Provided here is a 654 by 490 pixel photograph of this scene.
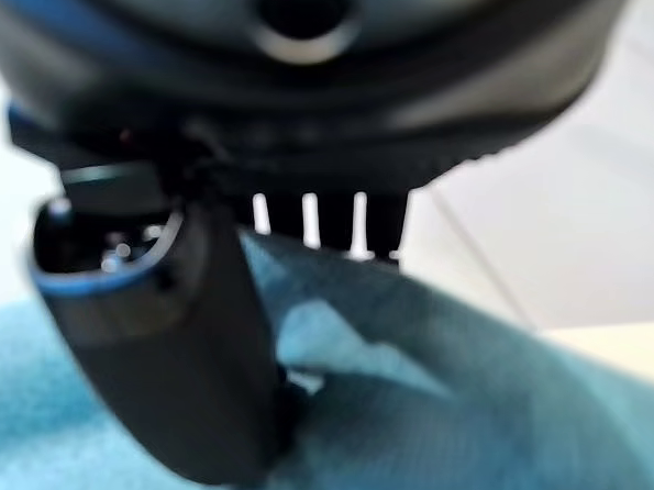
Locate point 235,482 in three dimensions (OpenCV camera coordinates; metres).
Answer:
(-0.021, 0.056, 0.076)

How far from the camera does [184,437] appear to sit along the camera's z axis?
0.211 ft

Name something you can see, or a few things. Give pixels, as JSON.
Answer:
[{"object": "cushion", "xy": [436, 390]}]

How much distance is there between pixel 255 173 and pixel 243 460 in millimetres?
62

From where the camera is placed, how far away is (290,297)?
0.342 feet

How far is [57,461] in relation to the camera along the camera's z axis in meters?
0.085

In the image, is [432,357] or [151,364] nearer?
[151,364]

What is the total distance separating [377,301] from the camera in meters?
0.106

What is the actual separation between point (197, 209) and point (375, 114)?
0.103ft

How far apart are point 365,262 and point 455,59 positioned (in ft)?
0.247

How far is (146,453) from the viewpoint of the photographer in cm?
6.5

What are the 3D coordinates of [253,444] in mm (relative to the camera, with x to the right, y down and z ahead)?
(-16, 44, 72)

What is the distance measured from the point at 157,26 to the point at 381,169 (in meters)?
0.040

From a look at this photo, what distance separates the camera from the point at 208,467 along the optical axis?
0.230ft

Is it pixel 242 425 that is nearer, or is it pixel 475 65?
pixel 475 65

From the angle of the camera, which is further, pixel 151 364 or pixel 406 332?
pixel 406 332

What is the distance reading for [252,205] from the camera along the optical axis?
0.368 ft

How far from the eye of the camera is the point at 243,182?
65mm
